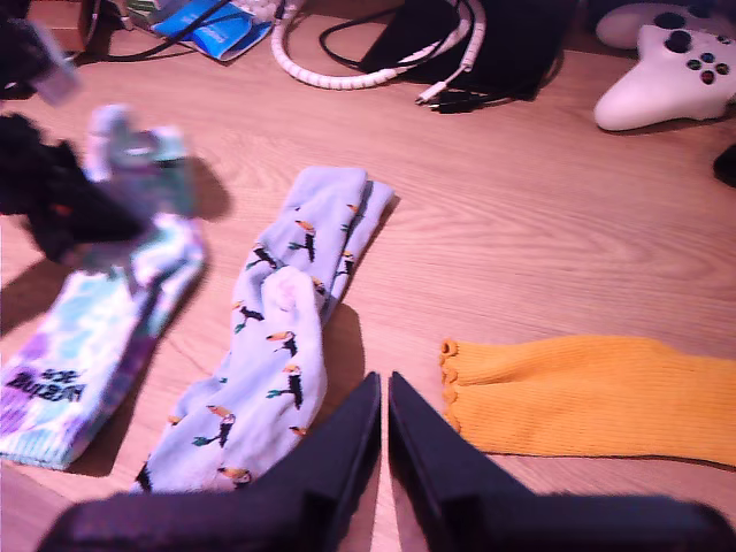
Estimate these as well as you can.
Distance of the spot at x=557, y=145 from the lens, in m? Roughly 0.436 m from the viewpoint.
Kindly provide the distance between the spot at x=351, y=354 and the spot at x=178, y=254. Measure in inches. Roughly 6.4 in.
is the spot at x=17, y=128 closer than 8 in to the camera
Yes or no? No
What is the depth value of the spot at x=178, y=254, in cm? I'd estimate 40.2 cm.
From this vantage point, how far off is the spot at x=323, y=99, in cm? The depth is 51.7 cm.
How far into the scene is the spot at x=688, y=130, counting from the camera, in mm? I'd say 425 mm.
